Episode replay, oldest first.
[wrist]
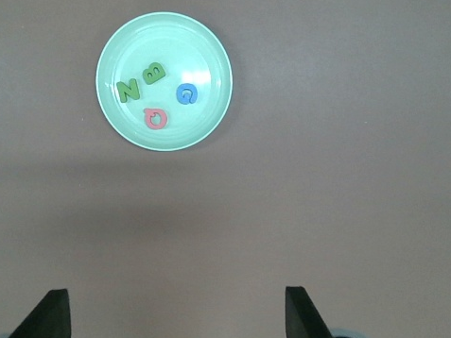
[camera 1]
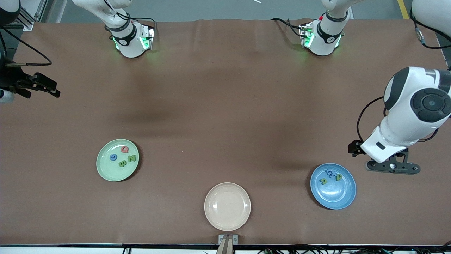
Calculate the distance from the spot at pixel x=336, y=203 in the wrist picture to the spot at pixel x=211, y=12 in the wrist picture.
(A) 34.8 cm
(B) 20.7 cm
(A) 34.8 cm
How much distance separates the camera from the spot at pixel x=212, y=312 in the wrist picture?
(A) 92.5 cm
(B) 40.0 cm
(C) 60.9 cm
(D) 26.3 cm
(C) 60.9 cm
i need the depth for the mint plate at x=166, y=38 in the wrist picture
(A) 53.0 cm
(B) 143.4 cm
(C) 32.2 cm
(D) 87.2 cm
(A) 53.0 cm
